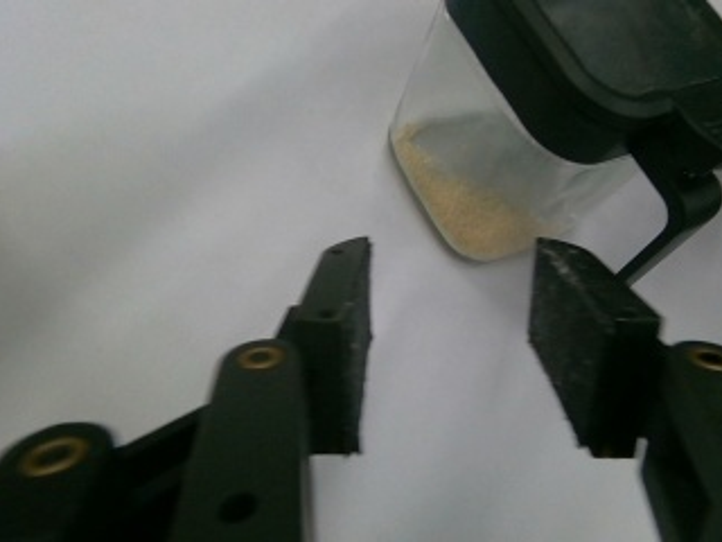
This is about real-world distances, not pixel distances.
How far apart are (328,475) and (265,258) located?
7.3 cm

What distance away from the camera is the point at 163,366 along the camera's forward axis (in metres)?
0.148

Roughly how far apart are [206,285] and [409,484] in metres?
0.089

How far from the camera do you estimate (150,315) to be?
15.4 centimetres

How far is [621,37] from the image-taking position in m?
0.129

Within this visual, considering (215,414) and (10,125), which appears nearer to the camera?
(215,414)

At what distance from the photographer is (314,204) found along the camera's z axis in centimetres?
18.3

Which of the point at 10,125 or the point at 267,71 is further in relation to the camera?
the point at 267,71

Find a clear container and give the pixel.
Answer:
[490, 179]

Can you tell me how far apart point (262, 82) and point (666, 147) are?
151mm

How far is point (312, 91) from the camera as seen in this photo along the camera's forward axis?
206 mm

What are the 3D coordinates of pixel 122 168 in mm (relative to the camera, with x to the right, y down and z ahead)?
(-80, -35, 173)

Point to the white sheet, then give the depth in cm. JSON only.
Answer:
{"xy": [152, 170], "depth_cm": 17.5}

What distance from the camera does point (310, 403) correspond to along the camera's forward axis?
3.13 inches

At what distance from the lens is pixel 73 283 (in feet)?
0.501

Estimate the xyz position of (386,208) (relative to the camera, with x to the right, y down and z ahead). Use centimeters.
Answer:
(1.0, -2.4, 19.0)

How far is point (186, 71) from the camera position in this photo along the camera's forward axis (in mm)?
196

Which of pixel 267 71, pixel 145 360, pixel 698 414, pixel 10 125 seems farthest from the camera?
pixel 267 71

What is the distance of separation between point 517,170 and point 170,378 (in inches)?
4.93
